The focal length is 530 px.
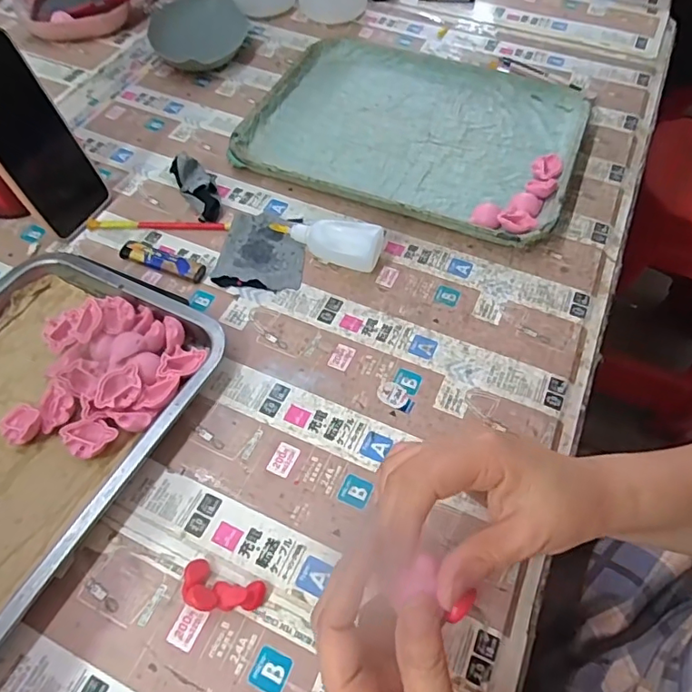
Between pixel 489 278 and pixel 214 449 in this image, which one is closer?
pixel 214 449

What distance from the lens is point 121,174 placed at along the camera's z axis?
554 millimetres

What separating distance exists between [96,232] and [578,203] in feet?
1.54

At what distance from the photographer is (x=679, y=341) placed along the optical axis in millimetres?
1271

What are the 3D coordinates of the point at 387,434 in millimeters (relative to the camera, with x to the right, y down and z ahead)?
(30, 65, 391)

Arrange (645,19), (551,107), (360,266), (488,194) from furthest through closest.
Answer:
(645,19) → (551,107) → (488,194) → (360,266)

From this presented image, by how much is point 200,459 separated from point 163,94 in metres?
0.47

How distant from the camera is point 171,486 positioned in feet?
1.20

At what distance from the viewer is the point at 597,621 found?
0.39 meters

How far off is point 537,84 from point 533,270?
27.6cm

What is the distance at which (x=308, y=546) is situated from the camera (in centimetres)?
34.5

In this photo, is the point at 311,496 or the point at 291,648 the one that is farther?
the point at 311,496

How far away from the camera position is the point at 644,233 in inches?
33.96

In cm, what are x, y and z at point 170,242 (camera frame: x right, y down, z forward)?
(-16.6, -9.8, 49.9)

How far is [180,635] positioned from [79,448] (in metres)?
0.14

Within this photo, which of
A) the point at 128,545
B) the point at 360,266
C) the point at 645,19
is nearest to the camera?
the point at 128,545

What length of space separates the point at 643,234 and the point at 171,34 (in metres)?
0.76

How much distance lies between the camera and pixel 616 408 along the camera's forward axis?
112.5 centimetres

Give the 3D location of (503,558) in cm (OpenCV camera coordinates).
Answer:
(6.8, 9.2, 23.1)

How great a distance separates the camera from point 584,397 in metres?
0.42

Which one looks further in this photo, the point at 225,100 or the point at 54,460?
the point at 225,100

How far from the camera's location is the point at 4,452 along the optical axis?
0.38 metres

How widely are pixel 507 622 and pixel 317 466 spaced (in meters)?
0.15
